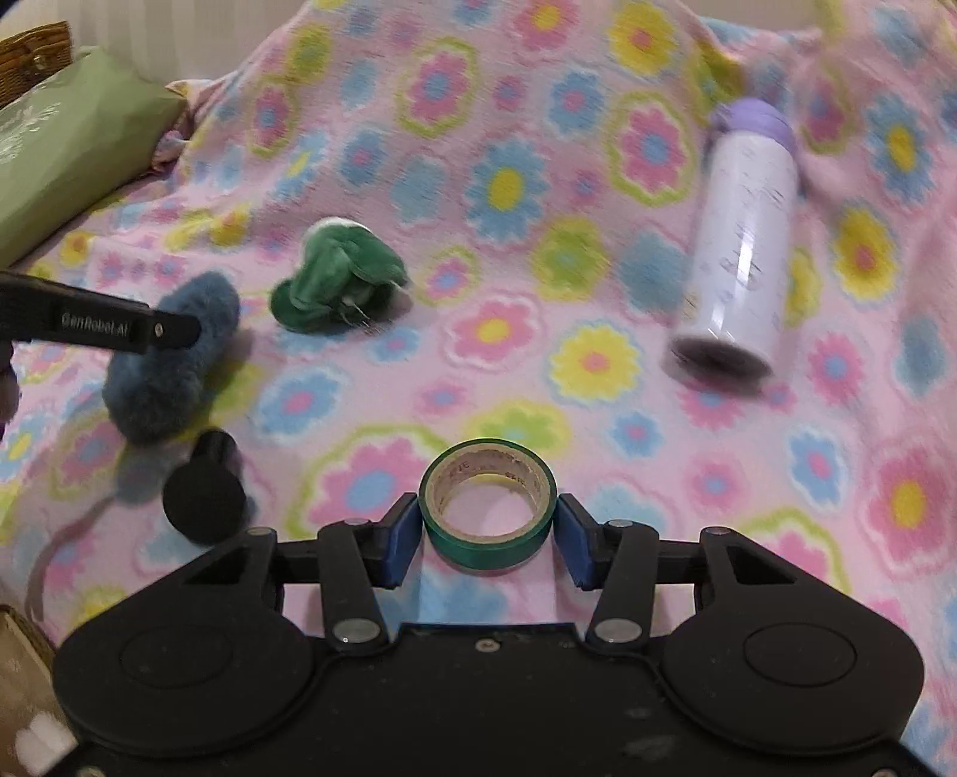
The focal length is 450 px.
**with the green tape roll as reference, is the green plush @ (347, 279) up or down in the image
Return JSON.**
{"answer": "up"}

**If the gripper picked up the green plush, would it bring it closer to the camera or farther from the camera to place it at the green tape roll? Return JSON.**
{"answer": "closer"}

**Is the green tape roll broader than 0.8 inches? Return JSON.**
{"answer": true}

